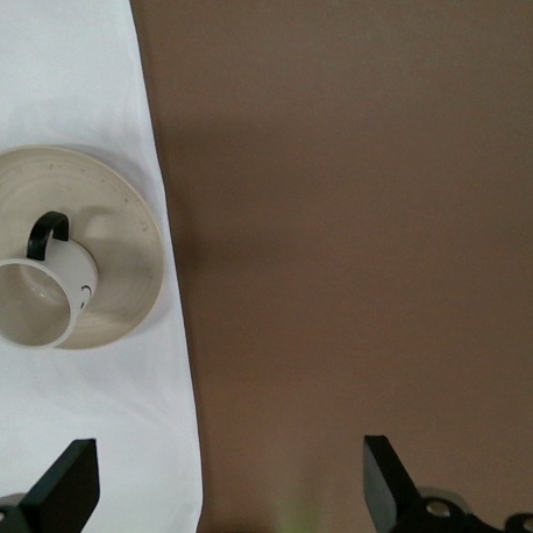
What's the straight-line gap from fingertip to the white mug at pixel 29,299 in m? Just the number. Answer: 0.424
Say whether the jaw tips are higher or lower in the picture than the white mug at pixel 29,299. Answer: lower
